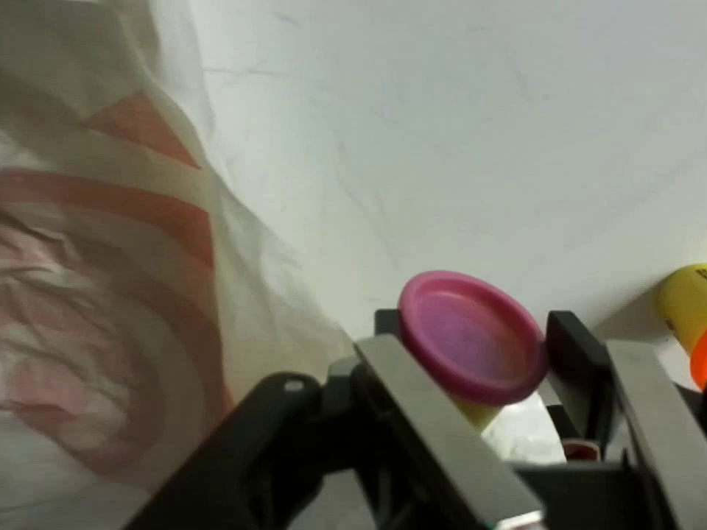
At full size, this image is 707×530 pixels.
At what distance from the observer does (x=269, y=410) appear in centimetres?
10.7

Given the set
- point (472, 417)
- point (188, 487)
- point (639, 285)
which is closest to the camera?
point (188, 487)

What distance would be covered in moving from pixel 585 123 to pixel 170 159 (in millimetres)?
192

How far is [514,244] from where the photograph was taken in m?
0.271

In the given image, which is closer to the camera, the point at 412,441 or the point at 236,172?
the point at 412,441

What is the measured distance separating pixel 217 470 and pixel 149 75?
0.196 metres

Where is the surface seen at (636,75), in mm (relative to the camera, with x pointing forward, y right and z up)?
(231, 123, 83)

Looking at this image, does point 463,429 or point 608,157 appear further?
point 608,157

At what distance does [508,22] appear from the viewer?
0.226 meters

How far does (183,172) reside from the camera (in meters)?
0.259

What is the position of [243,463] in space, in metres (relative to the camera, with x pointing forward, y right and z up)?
(0.091, -0.018, -0.033)

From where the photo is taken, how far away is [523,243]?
0.885 ft

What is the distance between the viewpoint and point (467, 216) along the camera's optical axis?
0.268m

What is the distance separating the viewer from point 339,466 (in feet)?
0.385

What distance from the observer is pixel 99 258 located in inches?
11.27

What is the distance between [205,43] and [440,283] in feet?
0.491

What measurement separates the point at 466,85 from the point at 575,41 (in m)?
0.048

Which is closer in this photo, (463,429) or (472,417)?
(463,429)

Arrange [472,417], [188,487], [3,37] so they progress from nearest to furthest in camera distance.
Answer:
[188,487] < [472,417] < [3,37]

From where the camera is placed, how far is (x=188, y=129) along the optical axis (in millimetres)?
247

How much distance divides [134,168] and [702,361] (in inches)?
10.70

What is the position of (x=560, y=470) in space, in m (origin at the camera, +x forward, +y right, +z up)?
(0.092, 0.036, -0.036)

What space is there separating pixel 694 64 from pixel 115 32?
24.4 cm
